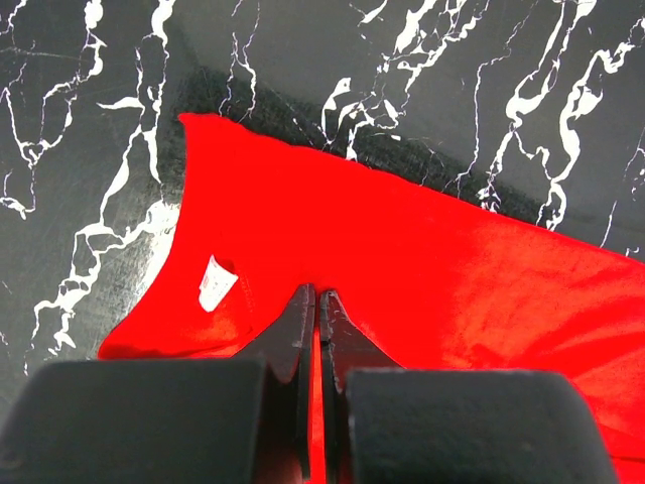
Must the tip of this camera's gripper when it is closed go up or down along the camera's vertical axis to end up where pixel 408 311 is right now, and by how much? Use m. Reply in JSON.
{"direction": "down", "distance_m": 0.024}

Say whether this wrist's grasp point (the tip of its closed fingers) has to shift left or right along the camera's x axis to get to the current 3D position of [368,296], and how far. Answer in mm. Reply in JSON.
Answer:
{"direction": "right", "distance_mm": 31}

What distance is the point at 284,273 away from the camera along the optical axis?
24.3 centimetres

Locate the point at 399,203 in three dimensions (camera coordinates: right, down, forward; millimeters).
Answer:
(47, -26, 245)

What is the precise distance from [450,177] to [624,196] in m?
0.14

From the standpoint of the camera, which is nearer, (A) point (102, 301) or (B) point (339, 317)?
(B) point (339, 317)

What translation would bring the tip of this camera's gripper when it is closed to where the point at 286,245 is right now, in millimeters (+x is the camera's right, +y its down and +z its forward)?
(-21, -19, 91)

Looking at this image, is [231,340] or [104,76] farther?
[231,340]

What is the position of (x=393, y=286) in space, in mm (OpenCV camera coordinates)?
(45, 27, 257)

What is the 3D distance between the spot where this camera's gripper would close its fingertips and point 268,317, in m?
0.11

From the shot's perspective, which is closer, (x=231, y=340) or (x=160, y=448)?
(x=160, y=448)

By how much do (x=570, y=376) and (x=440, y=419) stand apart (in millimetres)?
319

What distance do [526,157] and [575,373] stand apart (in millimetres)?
163

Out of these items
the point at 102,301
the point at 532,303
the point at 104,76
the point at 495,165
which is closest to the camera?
the point at 104,76

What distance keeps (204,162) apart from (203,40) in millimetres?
67

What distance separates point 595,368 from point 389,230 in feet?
0.63

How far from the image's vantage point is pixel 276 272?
0.795 feet

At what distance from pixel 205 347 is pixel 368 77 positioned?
19.3cm

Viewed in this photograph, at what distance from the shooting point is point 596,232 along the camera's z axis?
0.922 ft

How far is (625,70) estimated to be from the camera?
0.26 meters

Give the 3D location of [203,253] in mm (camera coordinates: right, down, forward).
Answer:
(-72, 5, 233)

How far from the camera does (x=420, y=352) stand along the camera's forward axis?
271 millimetres

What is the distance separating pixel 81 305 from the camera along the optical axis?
23.5 cm

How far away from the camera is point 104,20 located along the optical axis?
0.21 m

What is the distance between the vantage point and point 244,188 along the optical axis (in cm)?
22.9

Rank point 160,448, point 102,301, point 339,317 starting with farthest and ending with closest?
point 102,301 > point 339,317 > point 160,448

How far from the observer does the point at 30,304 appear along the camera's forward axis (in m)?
0.23
